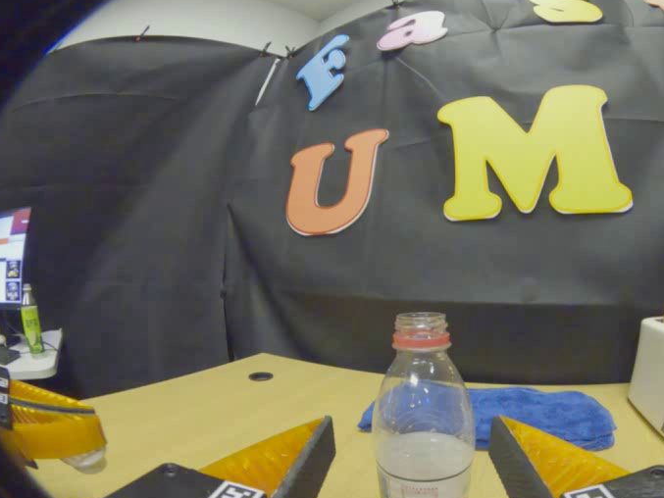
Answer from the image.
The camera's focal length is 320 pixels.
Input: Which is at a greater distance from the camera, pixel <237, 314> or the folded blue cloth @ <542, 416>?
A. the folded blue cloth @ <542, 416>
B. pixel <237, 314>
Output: B
